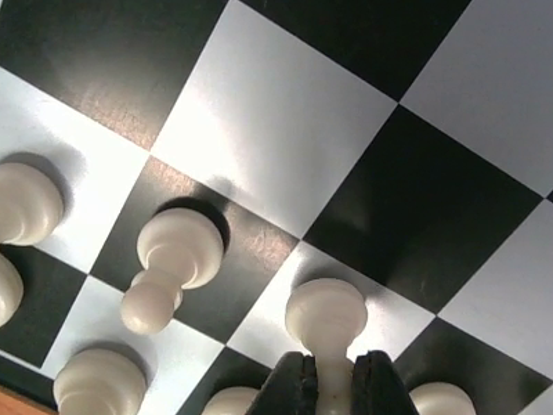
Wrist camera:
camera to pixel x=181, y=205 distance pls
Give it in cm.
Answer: Pixel x=181, y=205 sits about 10.3 cm away.
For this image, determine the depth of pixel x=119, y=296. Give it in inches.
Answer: That's 4.6 in.
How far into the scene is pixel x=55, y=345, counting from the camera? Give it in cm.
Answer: Roughly 12.5 cm.
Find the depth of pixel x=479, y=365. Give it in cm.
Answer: Somewhere near 11.1 cm.
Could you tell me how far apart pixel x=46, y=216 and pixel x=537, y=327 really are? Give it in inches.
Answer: It's about 3.8 in.
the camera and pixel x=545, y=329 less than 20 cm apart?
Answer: Yes.
